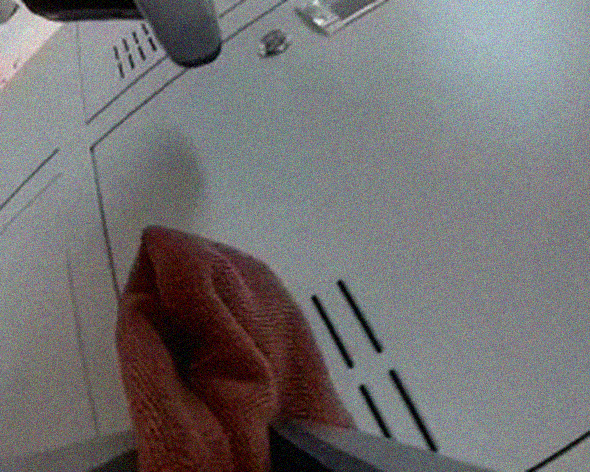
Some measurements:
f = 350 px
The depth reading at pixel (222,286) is 10.9 centimeters.
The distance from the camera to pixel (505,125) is 13.0 centimeters.
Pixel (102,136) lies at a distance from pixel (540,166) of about 25.2 centimeters.
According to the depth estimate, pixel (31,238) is 20.9 centimeters from the camera.
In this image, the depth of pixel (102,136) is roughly 21.8 centimeters.
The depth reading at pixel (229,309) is 10.6 centimeters.
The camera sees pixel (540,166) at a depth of 12.0 centimeters.
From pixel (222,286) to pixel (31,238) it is 19.6 centimeters.
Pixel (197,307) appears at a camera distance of 10.3 centimeters.
